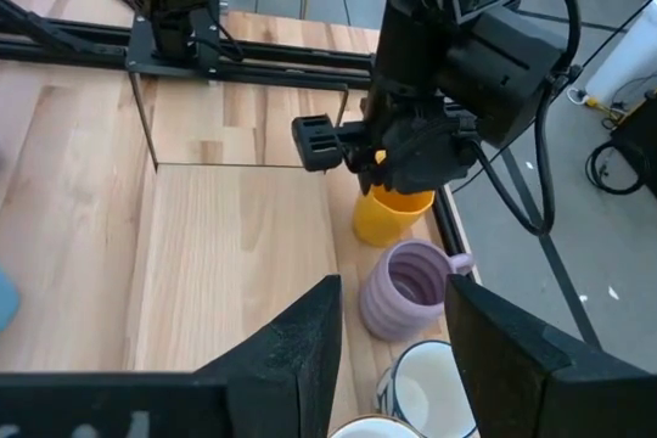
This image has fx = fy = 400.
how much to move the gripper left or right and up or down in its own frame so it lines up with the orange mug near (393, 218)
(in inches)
Right: 1.1 in, then down: 4.0 in
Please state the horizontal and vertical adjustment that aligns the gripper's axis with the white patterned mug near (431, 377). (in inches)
Right: 2.4 in, then down: 9.1 in
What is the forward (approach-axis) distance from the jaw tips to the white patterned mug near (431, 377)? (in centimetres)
22.1 cm
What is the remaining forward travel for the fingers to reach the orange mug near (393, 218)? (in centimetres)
33.6 cm
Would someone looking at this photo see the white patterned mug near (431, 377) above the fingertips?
No
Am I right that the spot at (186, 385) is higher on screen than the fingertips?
No
